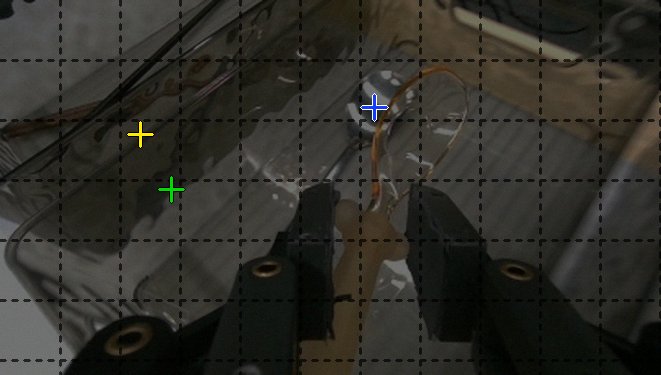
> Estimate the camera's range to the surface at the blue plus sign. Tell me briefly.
Close to 215 mm.
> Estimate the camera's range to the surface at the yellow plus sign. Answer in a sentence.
The camera is 161 mm from the surface at the yellow plus sign.
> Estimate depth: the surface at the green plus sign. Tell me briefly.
189 mm.
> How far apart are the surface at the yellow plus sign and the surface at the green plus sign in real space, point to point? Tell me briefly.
About 38 mm apart.
